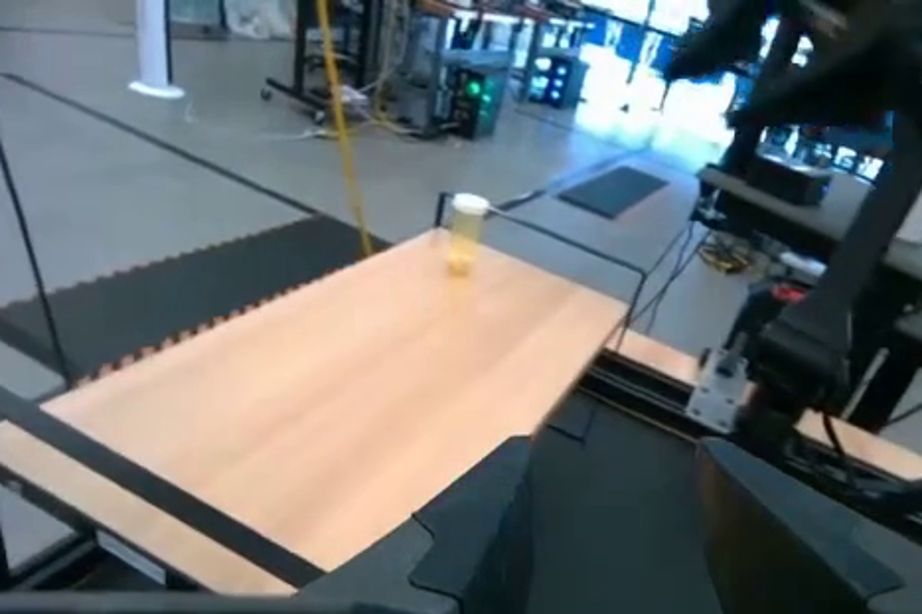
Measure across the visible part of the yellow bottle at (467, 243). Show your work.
True span ~ 6.5 cm
Edges: (465, 274), (471, 195)
Span in pixels = sqrt((471 - 465)**2 + (274 - 195)**2) = 79 px
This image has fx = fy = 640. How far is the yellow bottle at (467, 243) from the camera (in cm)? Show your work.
Depth = focal length * true span / span in pixels = 640 * 6.5 / 79 = 52.7 cm
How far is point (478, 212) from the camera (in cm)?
49.8
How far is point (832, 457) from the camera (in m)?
0.687
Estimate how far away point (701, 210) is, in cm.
123.7
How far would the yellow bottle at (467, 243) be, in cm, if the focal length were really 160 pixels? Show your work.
Depth = focal length * true span / span in pixels = 160 * 6.5 / 79 = 13.2 cm
